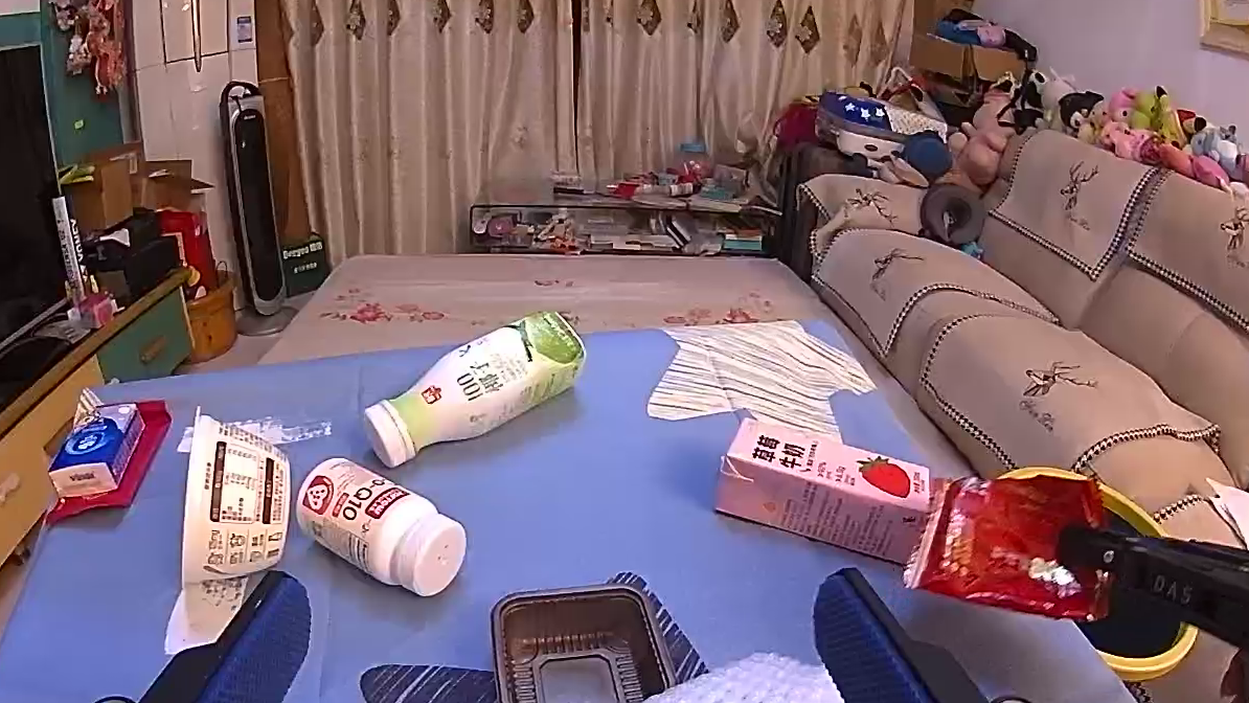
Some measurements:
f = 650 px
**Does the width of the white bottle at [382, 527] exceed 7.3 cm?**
no

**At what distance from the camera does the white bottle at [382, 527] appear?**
28.8 cm

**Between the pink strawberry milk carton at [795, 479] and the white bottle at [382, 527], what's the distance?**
21.4 cm

